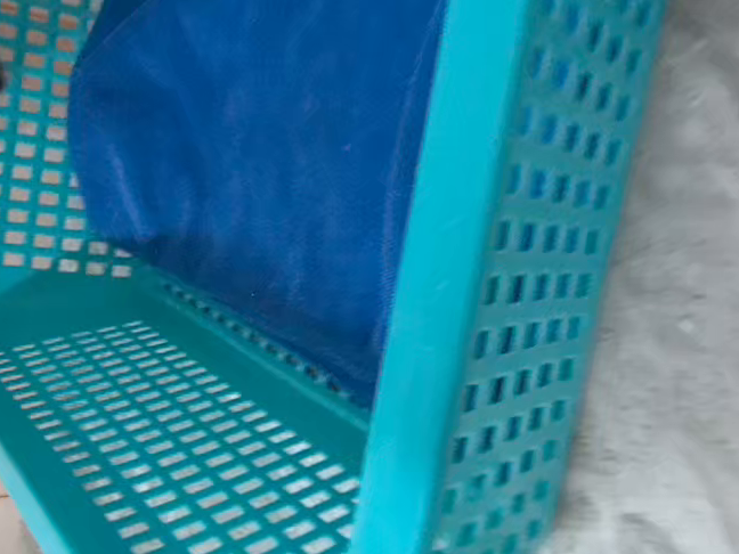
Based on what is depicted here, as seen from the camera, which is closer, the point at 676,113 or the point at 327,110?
the point at 676,113

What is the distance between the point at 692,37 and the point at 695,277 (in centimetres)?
5.9

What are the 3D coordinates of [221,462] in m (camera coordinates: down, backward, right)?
(0.060, -0.265, -0.051)

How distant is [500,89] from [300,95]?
198 mm

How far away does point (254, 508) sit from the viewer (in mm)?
242

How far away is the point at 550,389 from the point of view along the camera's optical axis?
0.191 m

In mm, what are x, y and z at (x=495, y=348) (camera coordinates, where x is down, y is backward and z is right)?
(14, -157, 26)

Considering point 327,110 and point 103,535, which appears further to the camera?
point 327,110

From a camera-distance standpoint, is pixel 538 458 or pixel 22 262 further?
pixel 22 262

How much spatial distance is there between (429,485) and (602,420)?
0.108 m

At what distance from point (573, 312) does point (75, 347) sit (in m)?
0.243

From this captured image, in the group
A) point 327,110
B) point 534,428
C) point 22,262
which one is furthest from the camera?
point 22,262

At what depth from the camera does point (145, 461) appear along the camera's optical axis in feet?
0.874

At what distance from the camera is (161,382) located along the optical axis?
31.7cm

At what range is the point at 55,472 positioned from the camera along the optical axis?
263 millimetres

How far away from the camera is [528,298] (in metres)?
0.166

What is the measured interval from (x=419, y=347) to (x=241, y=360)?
0.716 ft

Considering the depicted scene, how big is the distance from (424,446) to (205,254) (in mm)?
246

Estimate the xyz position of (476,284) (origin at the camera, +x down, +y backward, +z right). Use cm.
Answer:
(0.1, -11.7, 1.6)

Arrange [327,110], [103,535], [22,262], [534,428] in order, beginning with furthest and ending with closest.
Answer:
[22,262], [327,110], [103,535], [534,428]

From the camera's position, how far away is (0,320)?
1.230ft

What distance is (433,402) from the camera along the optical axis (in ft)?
0.396

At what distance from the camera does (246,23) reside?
321mm
